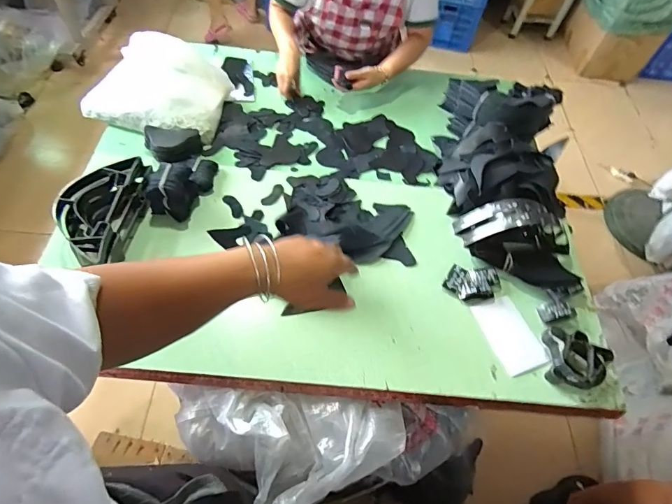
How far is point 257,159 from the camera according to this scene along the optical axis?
1.043m

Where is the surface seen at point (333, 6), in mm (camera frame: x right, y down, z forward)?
(-9, -697, 1166)

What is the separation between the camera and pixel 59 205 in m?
0.771

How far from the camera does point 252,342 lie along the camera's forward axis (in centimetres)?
78.6

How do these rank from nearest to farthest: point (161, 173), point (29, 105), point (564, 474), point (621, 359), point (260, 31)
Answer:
point (161, 173)
point (564, 474)
point (621, 359)
point (29, 105)
point (260, 31)

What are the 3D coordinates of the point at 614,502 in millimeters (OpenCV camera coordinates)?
(768, 694, 1149)

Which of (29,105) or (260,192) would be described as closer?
(260,192)

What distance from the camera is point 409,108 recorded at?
4.054ft

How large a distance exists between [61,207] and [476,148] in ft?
3.051

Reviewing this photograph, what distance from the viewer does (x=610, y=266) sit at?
1.938m

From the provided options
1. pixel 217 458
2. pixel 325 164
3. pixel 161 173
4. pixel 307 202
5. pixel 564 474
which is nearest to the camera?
pixel 217 458

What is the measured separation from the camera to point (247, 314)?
80.8 cm

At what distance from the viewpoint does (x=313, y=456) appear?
76.7cm

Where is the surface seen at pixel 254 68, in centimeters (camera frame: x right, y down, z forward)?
(-25.8, -57.9, 128.3)

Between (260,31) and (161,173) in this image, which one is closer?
(161,173)

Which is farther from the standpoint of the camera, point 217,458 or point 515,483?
point 515,483

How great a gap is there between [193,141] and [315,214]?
368 mm

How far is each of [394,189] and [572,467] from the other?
1.132 meters

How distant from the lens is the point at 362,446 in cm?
75.1

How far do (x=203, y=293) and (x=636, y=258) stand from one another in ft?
7.095

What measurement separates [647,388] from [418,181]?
3.758ft

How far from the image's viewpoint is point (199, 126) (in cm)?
103.9

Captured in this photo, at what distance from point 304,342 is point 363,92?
2.724 ft
